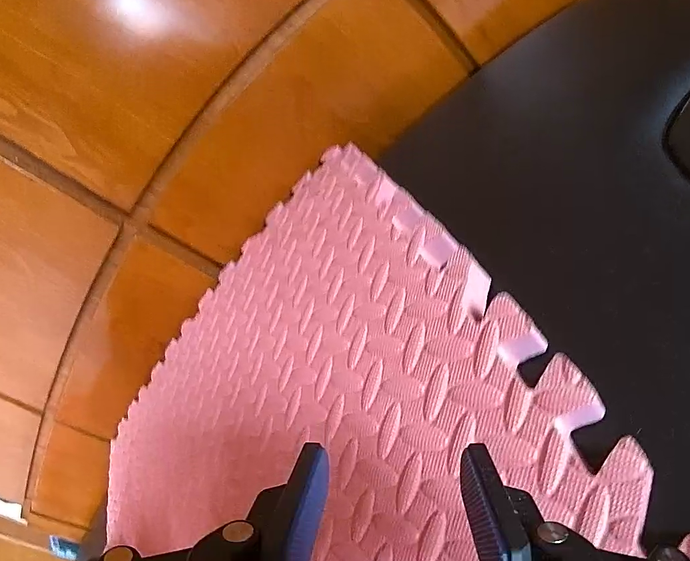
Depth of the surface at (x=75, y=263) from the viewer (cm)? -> 42.6 centimetres.
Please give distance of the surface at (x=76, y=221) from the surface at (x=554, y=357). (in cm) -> 48.4 centimetres.
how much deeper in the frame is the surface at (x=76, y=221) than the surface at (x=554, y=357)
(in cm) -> 24.8 centimetres.
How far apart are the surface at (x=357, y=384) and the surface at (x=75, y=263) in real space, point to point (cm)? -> 40.2 centimetres.
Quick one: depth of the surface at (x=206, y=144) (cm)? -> 40.9 centimetres.
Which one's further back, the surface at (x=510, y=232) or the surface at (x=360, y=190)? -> The surface at (x=360, y=190).
